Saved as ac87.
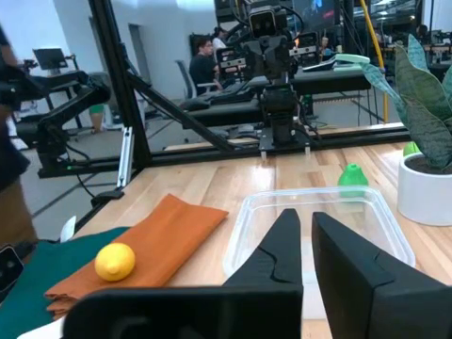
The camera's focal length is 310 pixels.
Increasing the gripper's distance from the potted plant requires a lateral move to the left.
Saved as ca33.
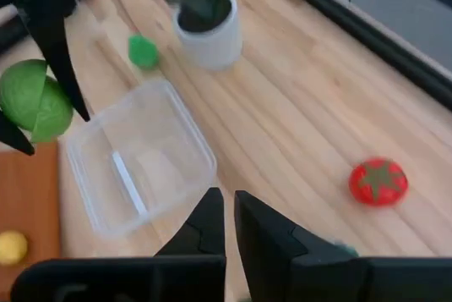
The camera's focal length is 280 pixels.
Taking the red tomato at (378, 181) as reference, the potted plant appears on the left side in the photo.
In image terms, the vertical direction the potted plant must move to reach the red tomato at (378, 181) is down.
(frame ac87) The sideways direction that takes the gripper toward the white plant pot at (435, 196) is right.
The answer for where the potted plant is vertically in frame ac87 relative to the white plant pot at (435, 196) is up.
